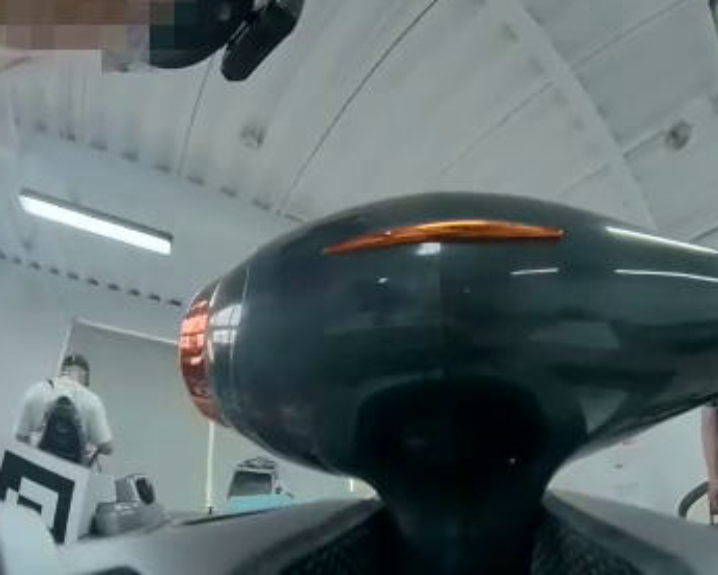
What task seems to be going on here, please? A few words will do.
Handling a hair dryer.
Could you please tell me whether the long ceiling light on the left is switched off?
No, it's lit.
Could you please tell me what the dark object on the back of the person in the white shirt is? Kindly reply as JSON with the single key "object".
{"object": "backpack"}
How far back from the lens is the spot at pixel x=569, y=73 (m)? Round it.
1.1
